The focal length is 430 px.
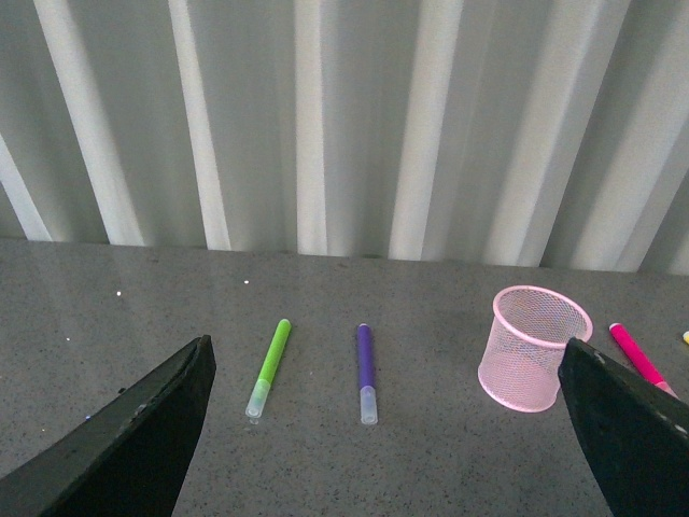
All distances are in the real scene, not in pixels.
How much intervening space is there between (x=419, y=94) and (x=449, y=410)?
37.6cm

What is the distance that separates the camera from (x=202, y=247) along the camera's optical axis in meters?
0.721

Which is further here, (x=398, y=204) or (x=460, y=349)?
(x=398, y=204)

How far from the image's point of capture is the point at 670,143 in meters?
0.548

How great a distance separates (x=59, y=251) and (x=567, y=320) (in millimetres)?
710

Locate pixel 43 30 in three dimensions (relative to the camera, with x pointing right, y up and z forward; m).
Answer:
(-0.363, 0.283, 0.514)

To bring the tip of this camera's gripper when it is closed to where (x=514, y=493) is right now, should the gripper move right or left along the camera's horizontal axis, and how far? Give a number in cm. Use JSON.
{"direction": "right", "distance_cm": 13.3}

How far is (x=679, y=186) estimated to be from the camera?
0.602 meters

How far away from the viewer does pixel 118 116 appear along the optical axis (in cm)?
57.6

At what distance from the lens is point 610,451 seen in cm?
8.2

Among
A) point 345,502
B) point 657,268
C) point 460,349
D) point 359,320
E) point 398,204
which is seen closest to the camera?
point 345,502

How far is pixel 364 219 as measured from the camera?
676 mm

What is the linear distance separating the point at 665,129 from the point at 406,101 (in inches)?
13.07

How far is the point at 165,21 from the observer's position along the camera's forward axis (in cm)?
52.7

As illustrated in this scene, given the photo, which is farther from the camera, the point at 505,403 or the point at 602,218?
the point at 602,218

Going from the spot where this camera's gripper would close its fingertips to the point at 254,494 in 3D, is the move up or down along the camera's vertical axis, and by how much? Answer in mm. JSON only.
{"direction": "down", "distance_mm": 166}

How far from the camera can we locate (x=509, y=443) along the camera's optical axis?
398mm

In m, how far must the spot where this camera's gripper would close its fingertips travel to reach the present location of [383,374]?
0.381

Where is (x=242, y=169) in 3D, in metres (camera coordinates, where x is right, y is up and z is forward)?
(-0.147, 0.137, 0.620)

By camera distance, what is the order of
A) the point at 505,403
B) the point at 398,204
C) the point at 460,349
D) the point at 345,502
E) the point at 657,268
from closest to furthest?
the point at 345,502 < the point at 505,403 < the point at 460,349 < the point at 398,204 < the point at 657,268

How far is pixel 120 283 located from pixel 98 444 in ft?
1.953

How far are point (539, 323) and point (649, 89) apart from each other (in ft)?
1.134

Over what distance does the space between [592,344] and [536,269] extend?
0.564 ft

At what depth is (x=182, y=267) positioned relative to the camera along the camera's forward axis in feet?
2.079

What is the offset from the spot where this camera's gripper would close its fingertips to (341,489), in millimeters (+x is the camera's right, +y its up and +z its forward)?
(-11, -165, 252)

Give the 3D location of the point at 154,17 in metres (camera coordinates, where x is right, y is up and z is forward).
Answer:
(-0.236, 0.307, 0.529)
